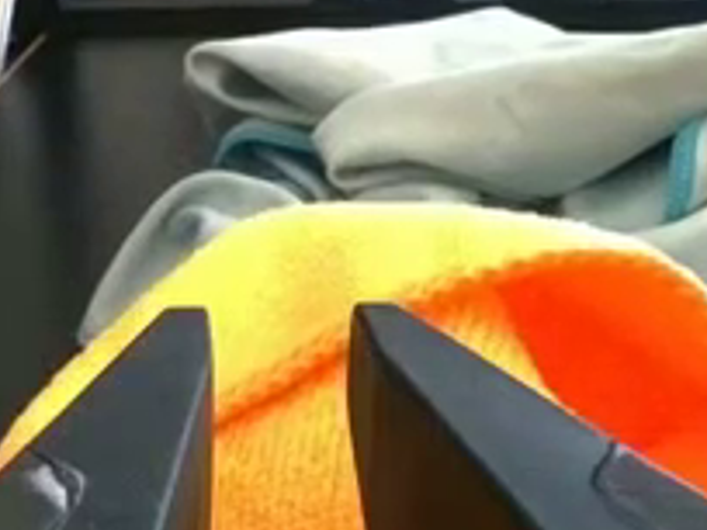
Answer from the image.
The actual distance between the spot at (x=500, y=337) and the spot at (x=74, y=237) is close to four hundred twenty-one millimetres.
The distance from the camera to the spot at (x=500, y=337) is one hundred forty-seven millimetres.
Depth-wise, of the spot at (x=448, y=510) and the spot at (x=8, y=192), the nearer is the spot at (x=448, y=510).
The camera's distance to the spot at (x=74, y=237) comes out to five hundred thirty-eight millimetres.
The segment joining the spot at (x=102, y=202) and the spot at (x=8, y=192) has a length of fifty-four millimetres.
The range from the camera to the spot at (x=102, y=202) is five hundred seventy-three millimetres.
